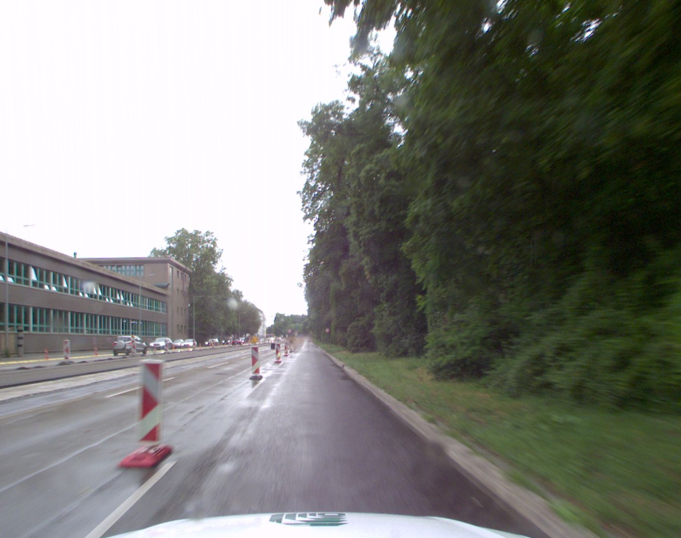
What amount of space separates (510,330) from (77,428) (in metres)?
11.6

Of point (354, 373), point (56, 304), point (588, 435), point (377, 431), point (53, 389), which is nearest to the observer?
point (588, 435)

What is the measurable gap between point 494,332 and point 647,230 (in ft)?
13.4

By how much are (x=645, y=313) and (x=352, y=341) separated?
31203 mm

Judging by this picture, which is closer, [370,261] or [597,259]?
[597,259]

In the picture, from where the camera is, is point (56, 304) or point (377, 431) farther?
point (56, 304)

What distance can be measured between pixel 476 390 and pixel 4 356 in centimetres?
4198

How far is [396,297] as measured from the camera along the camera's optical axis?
2288 cm

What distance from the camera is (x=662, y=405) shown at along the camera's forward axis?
7.42m

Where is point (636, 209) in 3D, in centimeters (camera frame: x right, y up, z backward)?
(673, 125, -1166)

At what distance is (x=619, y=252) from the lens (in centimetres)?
1154

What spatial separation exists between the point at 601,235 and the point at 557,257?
1.19 meters

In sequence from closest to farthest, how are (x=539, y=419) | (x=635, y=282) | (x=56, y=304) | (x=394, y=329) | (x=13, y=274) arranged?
1. (x=539, y=419)
2. (x=635, y=282)
3. (x=394, y=329)
4. (x=13, y=274)
5. (x=56, y=304)

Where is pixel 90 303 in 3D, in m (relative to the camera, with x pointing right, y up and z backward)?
(-30.61, -4.13, -54.13)

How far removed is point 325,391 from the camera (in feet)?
42.7

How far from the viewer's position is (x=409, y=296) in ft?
73.3

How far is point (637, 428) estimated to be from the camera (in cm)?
603

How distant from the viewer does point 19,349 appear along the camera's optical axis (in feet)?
114

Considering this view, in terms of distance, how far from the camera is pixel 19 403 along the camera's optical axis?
10.2 meters

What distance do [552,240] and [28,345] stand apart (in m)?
45.8

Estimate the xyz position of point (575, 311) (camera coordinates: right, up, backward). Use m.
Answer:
(4.61, -0.90, -9.65)

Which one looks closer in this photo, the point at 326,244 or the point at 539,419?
the point at 539,419

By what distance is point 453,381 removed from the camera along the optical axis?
1292 cm
